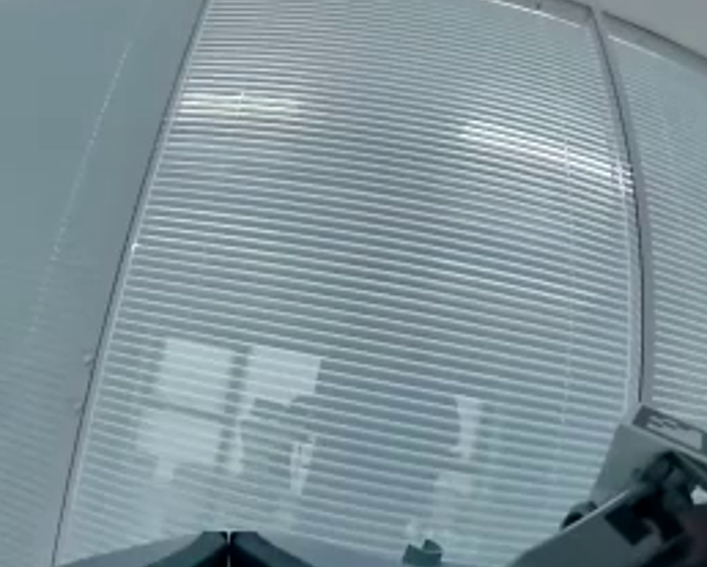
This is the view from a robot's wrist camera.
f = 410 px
### Guess how far the spot at (34, 486) is from the lens. Round it.
0.58 m

### Any idea how far the spot at (141, 234) is from the spot at (417, 373)? Round it.
0.61 m

### Give me the depth of the spot at (494, 475). Round it.
0.72 m

### Range to the spot at (28, 532)? Round it.
0.55 m

